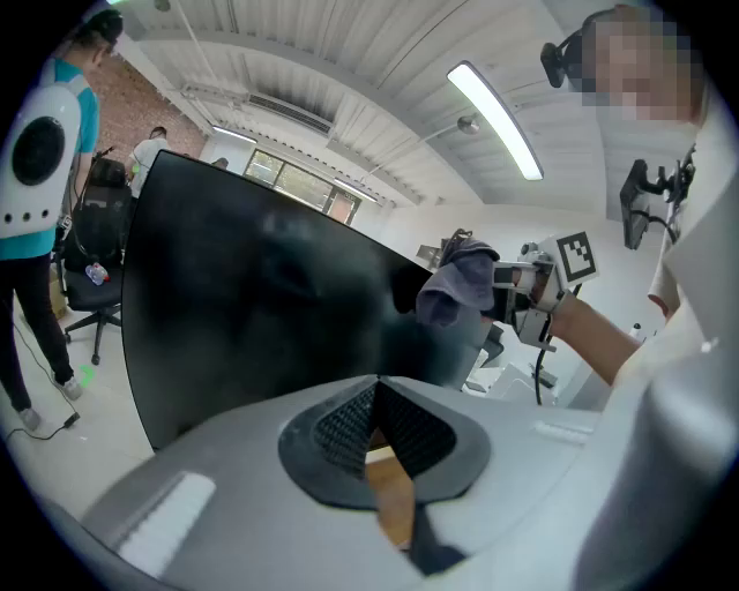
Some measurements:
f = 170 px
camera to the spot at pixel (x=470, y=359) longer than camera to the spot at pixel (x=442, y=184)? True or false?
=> False.
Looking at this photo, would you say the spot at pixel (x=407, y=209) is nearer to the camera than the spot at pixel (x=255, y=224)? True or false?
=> False.
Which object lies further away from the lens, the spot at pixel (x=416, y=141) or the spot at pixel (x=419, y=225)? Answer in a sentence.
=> The spot at pixel (x=419, y=225) is more distant.
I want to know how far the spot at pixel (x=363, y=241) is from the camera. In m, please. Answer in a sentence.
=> Its depth is about 0.2 meters.
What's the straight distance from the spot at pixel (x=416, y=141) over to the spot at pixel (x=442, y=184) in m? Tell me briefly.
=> Somewhere around 1.1 meters.
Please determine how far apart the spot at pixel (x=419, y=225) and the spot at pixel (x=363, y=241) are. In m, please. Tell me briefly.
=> About 3.9 meters apart.
